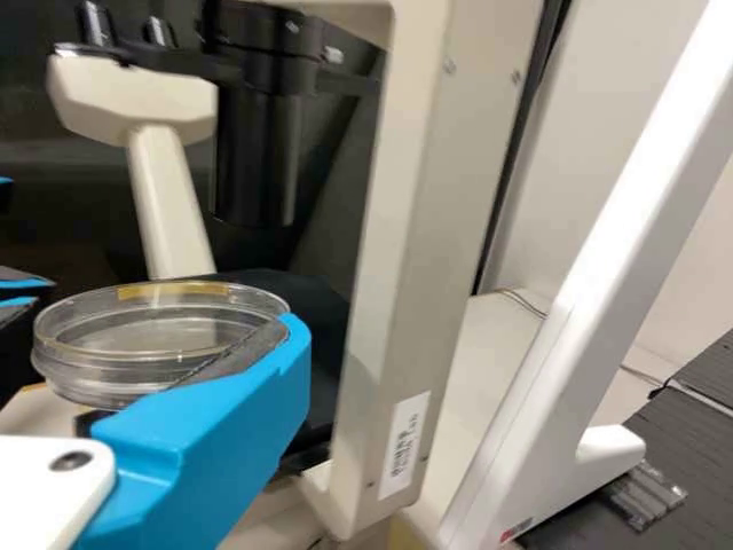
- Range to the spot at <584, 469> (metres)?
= 0.248
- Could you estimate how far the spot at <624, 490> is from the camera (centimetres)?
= 27.9
